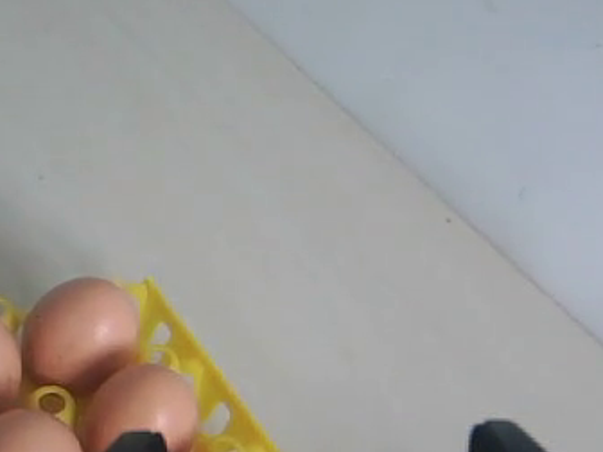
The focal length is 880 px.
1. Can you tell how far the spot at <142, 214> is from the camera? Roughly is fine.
0.48 m
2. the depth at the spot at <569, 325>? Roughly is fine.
0.54 m
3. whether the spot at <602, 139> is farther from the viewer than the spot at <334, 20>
Nope
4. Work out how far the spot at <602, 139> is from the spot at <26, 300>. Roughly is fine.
0.31 m
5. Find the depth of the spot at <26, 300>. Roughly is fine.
0.42 m
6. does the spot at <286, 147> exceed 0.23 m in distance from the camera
Yep
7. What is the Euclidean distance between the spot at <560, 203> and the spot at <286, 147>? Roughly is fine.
0.17 m
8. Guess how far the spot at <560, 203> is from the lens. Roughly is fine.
0.52 m
